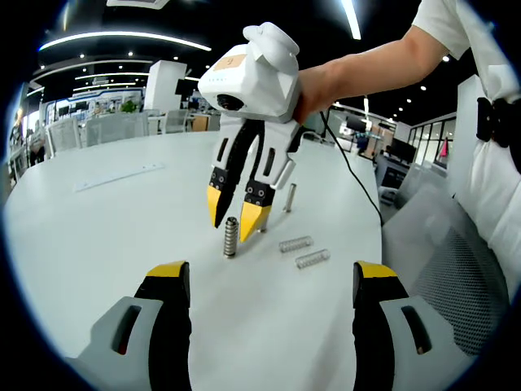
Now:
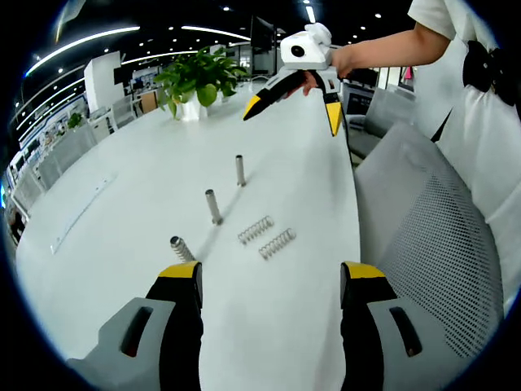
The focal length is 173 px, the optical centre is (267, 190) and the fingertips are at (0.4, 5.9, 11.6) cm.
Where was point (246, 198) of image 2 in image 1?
[290, 221]
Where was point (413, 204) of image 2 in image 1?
[434, 254]
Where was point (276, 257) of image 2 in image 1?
[309, 270]
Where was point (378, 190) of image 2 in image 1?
[401, 240]
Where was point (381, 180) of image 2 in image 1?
[405, 234]
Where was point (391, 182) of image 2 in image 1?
[412, 234]
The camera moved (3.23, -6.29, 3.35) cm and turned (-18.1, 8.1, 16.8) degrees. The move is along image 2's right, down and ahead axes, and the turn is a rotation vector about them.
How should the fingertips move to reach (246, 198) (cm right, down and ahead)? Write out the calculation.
Same point in image 1: (290, 221)
Lens distortion: small
Without the rotation = (290, 221) rotated by (18.1, -8.1, -16.8) degrees = (265, 162)
Disparity in y = 162 - 198 = -36 px
Pixels from centre = 162 - 190 = -28 px
Depth = (focal length * move down - pixels from centre * move ahead) / disparity = (173 * (-6.29) - (-28) * 3.35) / (-36) = (-1088.17 - (-93.8)) / (-36) = -994.37 / (-36) = 27.6 cm
Right of the camera = (x - centre x) * depth / focal length = (246 - 267) * 27.6 / 173 = -3.4 cm
Down from the camera = (y - centre y) * depth / focal length = (198 - 190) * 27.6 / 173 = 1.3 cm
From the fingertips = (right, down, depth) - fingertips = (-3.4, 1.3, 27.6) - (0.4, 5.9, 11.6) = (-3.8, -4.6, 16.0) cm
Between the fingers? no
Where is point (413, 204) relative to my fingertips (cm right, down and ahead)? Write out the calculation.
Same point in image 1: (434, 254)
Lens distortion: noticeable, but triangulation still works here
Without the rotation = (434, 254) rotated by (18.1, -8.1, -16.8) degrees = (392, 153)
Disparity in y = 153 - 204 = -51 px
Pixels from centre = 153 - 190 = -37 px
Depth = (focal length * move down - pixels from centre * move ahead) / disparity = (173 * (-6.29) - (-37) * 3.35) / (-51) = (-1088.17 - (-123.95)) / (-51) = -964.22 / (-51) = 18.9 cm
Right of the camera: about 22.0 cm
Down from the camera: about 2.1 cm
From the fingertips = (right, down, depth) - fingertips = (22.0, 2.1, 18.9) - (0.4, 5.9, 11.6) = (21.6, -3.8, 7.3) cm
Between the fingers? no
